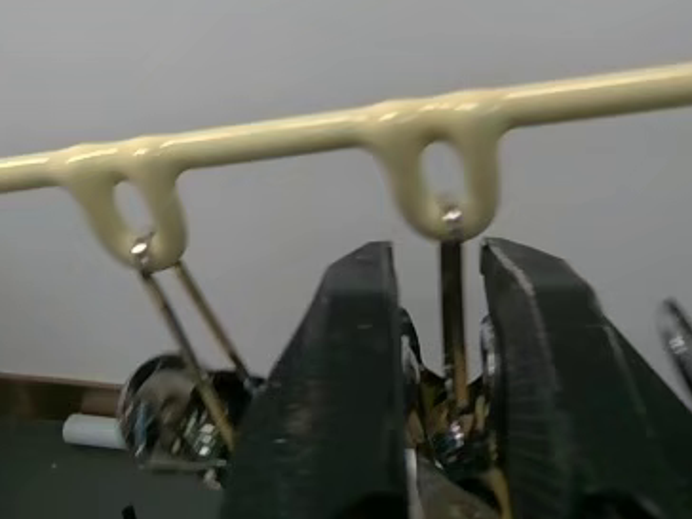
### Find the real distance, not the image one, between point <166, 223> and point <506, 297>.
approximately 6.8 cm

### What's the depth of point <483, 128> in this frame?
approximately 10.9 cm

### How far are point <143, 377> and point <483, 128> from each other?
approximately 12.0 cm

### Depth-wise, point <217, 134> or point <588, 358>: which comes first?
point <588, 358>

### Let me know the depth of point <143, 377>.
approximately 19.2 cm

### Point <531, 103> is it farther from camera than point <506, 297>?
yes

